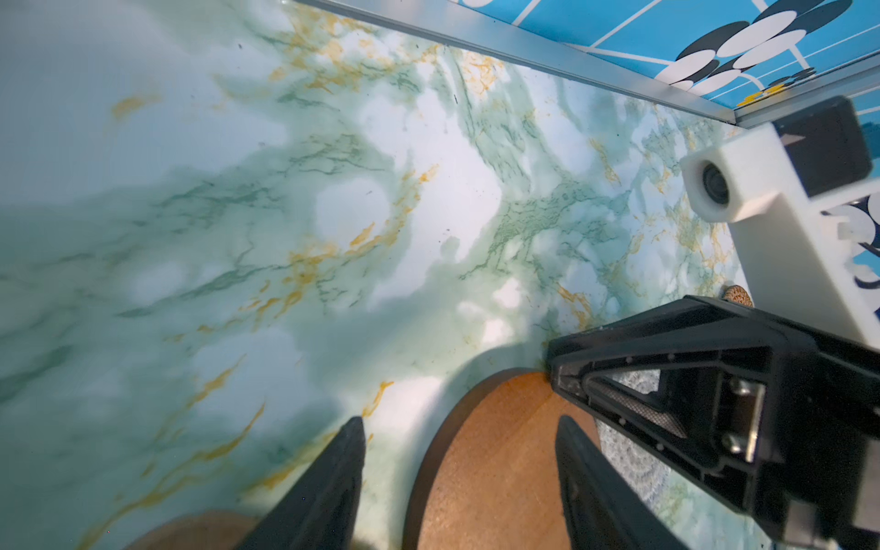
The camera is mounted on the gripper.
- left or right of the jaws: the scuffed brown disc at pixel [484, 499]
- right
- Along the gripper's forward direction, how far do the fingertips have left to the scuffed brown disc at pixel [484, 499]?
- 7 millimeters
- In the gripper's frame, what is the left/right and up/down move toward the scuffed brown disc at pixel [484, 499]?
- right: 12 millimeters, then down: 48 millimeters
